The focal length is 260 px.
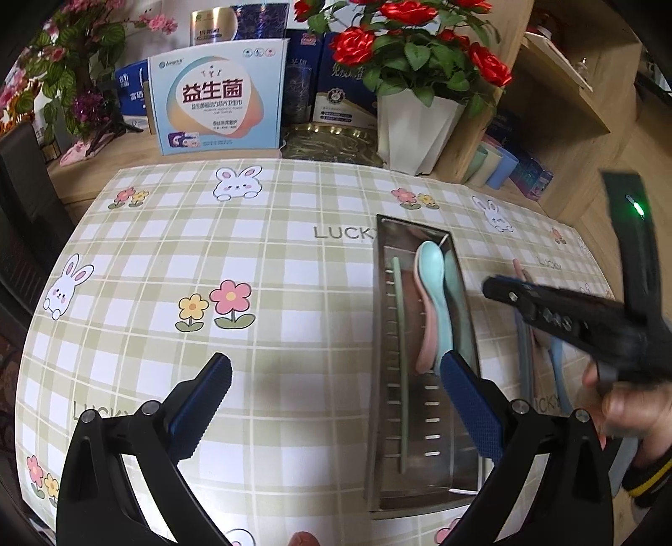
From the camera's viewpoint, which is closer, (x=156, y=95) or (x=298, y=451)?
(x=298, y=451)

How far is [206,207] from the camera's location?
0.31 meters

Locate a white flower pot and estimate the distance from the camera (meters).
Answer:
(416,130), 0.389 meters

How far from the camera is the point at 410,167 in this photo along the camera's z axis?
1.533 feet

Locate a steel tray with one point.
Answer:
(387, 294)

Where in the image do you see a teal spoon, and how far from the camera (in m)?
(435, 273), 0.266 m

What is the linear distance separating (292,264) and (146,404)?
219 mm

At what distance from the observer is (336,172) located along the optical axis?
1.306ft

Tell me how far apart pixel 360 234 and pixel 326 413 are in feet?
0.69

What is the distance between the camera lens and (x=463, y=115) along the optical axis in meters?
0.38

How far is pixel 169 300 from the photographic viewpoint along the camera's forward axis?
0.22m

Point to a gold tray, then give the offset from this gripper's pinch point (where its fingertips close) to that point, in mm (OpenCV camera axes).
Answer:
(332, 143), offset (-4, -338, 393)

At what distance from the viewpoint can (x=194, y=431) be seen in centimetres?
6.8

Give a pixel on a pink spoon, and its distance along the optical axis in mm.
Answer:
[429,339], 224 mm

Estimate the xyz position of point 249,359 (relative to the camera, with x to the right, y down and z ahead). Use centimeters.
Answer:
(-7.2, 6.9, 20.5)

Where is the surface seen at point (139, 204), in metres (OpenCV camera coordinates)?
(-0.290, -0.111, 0.293)

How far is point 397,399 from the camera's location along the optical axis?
20.3 cm

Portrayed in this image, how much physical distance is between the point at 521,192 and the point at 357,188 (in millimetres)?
605

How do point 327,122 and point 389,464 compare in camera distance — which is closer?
point 389,464

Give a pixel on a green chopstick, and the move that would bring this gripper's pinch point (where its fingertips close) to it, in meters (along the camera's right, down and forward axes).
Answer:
(401, 337), offset (0.065, 0.021, 0.109)

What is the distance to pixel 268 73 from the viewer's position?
341 mm

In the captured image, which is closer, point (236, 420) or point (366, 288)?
point (236, 420)

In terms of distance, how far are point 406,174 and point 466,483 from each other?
521 mm
